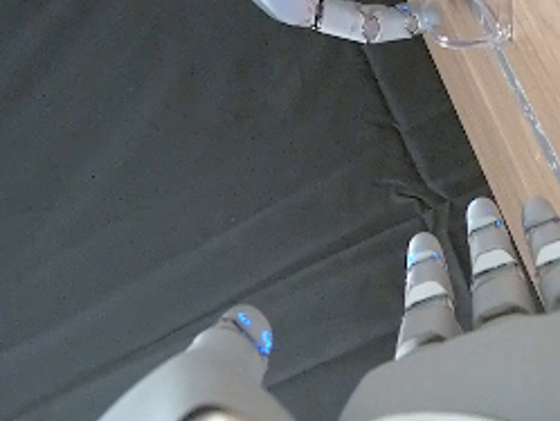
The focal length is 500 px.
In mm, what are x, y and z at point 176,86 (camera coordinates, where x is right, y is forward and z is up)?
(-139, 804, 168)

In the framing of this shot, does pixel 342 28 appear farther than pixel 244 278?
No

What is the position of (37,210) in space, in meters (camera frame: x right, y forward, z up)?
(-0.318, 0.821, 0.002)

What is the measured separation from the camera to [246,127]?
729 millimetres

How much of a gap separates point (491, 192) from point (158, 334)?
43.2 cm

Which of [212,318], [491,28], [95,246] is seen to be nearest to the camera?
[491,28]

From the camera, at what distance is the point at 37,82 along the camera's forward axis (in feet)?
3.011

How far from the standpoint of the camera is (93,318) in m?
0.720

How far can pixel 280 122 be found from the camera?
70.9 centimetres

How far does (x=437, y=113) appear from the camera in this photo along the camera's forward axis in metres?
0.617

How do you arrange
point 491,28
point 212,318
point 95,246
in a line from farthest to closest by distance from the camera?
point 95,246 → point 212,318 → point 491,28

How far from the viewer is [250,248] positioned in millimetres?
662

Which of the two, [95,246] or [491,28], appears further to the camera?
[95,246]

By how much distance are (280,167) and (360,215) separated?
0.132 metres

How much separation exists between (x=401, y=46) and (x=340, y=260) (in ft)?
0.944

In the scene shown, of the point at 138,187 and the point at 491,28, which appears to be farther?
the point at 138,187

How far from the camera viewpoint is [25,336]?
2.467ft

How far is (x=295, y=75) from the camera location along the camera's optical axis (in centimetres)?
72.5

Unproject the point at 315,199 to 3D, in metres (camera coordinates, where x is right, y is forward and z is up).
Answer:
(0.051, 0.648, 0.013)

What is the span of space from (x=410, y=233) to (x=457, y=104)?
0.505 ft

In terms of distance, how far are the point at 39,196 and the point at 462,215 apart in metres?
0.598

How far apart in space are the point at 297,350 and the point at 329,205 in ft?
0.535

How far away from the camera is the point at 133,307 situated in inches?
27.60
